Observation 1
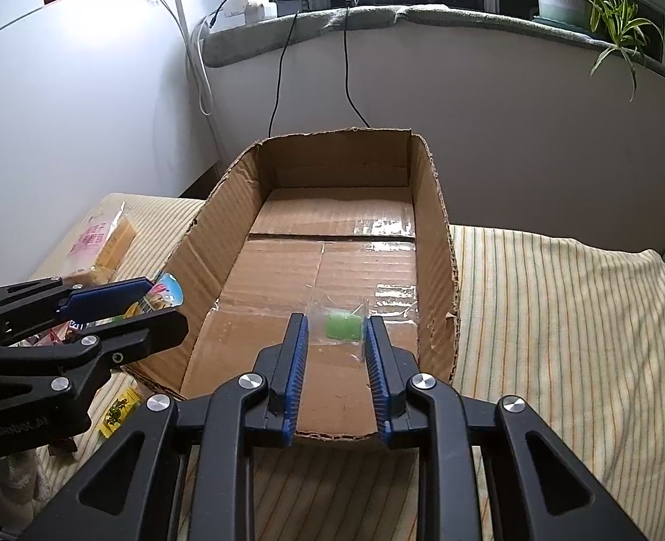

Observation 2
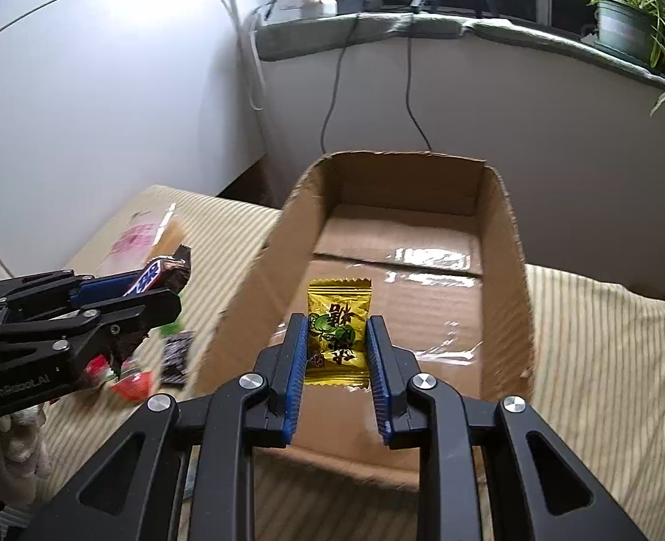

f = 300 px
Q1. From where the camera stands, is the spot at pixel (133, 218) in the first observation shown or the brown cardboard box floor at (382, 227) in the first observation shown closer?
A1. brown cardboard box floor at (382, 227) in the first observation shown

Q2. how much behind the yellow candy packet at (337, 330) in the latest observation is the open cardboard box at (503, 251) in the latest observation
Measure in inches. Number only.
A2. 3.2

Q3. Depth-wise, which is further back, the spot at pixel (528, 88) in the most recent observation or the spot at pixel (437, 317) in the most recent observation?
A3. spot at pixel (528, 88) in the most recent observation

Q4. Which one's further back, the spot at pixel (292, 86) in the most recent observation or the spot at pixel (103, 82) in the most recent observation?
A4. spot at pixel (292, 86) in the most recent observation

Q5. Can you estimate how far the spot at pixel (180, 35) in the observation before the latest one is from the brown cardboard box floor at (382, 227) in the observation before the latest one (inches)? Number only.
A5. 25.0

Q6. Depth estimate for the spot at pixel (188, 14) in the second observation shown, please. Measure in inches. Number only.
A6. 14.3

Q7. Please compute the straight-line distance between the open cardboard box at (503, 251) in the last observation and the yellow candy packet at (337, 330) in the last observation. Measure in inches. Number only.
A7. 6.0

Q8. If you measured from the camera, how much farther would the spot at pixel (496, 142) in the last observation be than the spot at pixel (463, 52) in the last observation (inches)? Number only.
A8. 3.3

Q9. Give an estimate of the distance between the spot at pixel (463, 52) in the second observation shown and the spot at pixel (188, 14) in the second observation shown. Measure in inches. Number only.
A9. 19.8

